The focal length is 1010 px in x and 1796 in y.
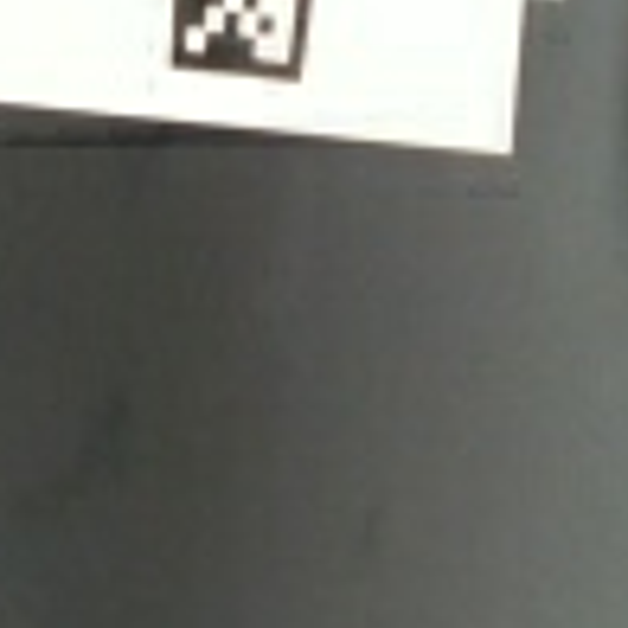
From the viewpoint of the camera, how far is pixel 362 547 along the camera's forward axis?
0.584 ft

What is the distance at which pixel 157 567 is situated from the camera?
173 mm

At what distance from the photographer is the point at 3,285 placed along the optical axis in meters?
0.16

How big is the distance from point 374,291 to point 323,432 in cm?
1.6

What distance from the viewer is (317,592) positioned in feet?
0.58

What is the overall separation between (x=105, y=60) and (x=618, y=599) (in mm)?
103

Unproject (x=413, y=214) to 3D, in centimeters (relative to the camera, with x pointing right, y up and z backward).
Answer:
(1.6, 0.9, -17.2)

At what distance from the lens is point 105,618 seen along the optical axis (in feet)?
0.57

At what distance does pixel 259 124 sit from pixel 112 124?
0.080ft

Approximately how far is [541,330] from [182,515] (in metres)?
0.06

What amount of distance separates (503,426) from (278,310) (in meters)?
0.04

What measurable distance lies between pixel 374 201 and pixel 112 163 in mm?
44

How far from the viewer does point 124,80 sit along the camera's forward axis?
0.16 m

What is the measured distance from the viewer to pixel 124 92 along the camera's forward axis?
0.16m

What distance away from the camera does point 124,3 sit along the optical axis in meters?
0.16

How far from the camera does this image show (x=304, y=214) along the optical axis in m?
0.17

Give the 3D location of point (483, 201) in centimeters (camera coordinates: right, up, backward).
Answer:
(2.8, 1.0, -17.4)

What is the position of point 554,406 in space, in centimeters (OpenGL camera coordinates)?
(4.0, -0.9, -18.0)
